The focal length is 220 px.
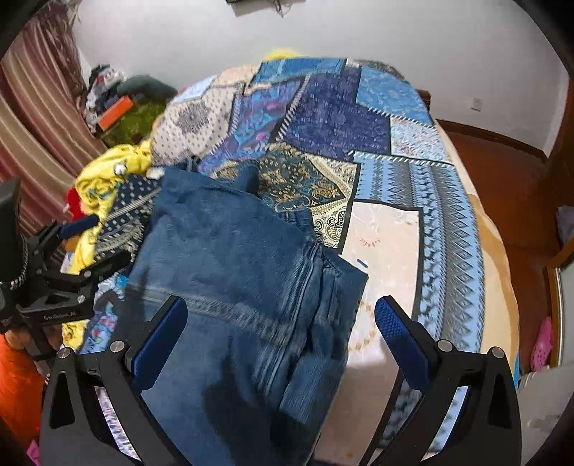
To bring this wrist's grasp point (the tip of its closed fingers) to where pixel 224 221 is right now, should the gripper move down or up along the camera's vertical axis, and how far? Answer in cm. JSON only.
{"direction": "up", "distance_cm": 4.9}

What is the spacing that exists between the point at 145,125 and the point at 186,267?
5.392ft

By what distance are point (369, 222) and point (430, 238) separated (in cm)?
7.9

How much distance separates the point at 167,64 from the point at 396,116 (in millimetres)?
1612

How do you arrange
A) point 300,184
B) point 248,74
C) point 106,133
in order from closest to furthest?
point 300,184 → point 248,74 → point 106,133

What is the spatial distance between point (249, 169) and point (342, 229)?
142 mm

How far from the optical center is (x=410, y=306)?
0.182 metres

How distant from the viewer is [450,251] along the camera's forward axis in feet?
0.638

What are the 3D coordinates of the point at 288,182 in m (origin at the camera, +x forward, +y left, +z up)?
(0.311, -0.013, 0.078)

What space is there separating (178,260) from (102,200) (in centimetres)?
47.3

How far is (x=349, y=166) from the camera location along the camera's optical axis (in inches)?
13.40

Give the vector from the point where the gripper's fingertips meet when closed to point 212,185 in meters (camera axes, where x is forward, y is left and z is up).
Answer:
(0.063, 0.062, 0.084)

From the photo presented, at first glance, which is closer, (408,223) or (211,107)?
(408,223)

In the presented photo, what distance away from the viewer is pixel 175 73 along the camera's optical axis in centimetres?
115.4

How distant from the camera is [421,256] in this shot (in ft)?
0.673

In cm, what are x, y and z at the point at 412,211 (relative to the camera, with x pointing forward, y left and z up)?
(24.4, -17.0, 3.3)

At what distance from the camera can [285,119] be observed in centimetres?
38.3

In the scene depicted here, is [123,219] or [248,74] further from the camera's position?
[248,74]

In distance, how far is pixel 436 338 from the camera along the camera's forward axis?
152mm

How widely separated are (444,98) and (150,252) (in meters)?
1.629

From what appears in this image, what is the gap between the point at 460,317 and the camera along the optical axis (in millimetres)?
152

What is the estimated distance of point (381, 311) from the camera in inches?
3.82

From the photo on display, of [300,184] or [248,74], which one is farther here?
[248,74]

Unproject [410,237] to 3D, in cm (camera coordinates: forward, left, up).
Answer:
(22.4, -15.2, 0.0)

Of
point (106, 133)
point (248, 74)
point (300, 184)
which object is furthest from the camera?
point (106, 133)

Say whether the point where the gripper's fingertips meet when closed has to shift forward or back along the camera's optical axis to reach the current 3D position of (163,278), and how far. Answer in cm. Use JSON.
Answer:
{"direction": "forward", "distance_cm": 5.0}

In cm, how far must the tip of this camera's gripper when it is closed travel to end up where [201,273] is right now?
7.7
